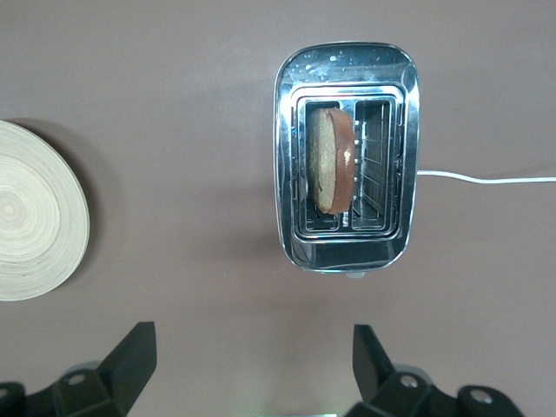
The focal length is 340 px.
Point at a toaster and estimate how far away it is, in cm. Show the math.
Pixel: (367, 80)
Edges: (343, 272), (348, 42)
Span in pixels = √((348 − 343)² + (272 − 42)²) = 230 px
Physical span ≈ 24.6 cm
Depth = focal length × physical span / span in pixels = 340 × 24.6 / 230 = 36.4 cm
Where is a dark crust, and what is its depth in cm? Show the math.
Pixel: (342, 123)
Edges: (340, 110), (342, 211)
Span in pixels = √((342 − 340)² + (211 − 110)²) = 101 px
Physical span ≈ 9.6 cm
Depth = focal length × physical span / span in pixels = 340 × 9.6 / 101 = 32.3 cm
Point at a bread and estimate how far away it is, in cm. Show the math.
Pixel: (331, 138)
Edges: (330, 109), (330, 213)
Span in pixels = 213 − 109 = 104 px
Physical span ≈ 10.0 cm
Depth = focal length × physical span / span in pixels = 340 × 10.0 / 104 = 32.7 cm
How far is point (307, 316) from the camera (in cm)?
60.6
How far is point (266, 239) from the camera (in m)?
0.573
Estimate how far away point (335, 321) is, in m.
0.608
